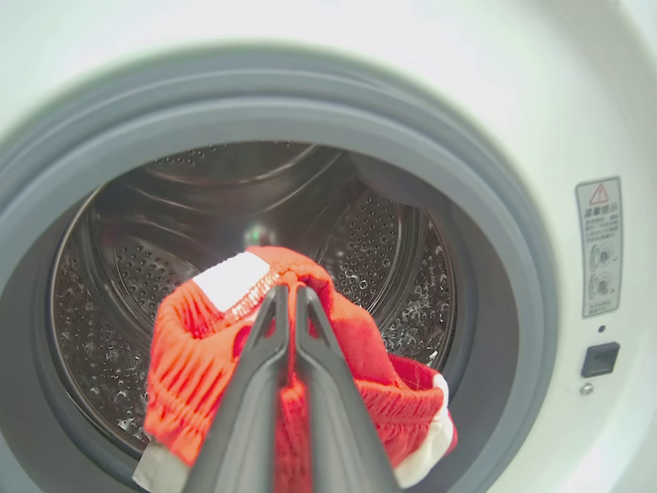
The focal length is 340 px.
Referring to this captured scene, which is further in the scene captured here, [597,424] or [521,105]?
[597,424]

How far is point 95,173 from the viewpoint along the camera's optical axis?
113mm

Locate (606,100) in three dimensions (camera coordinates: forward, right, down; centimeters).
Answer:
(13.7, 10.7, -5.6)

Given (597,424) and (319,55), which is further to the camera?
(597,424)

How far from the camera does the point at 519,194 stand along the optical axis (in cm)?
13.7

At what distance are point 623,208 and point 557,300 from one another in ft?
0.16

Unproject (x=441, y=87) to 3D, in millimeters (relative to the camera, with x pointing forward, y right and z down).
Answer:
(123, 39, -56)

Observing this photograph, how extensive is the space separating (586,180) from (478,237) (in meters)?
0.05

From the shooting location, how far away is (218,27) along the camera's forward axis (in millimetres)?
106

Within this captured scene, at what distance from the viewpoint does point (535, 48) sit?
126mm

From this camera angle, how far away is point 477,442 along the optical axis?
193mm

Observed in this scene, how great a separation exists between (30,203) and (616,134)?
22.5 centimetres

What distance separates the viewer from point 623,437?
19.5 cm

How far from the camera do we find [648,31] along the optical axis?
0.12 m

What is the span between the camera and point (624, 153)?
145 millimetres

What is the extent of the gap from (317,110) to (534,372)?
15.7 cm

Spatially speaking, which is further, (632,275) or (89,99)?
(632,275)

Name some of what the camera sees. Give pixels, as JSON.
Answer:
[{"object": "drum", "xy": [366, 233]}]
